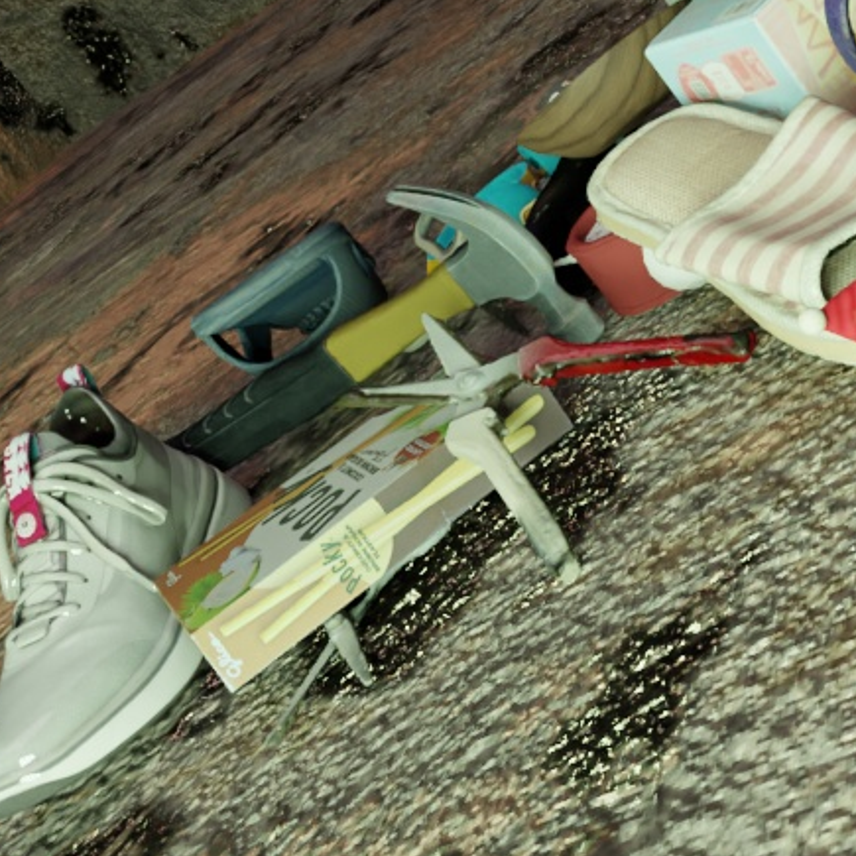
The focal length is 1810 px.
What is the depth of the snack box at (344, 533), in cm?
82.7
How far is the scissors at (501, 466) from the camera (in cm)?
76.7
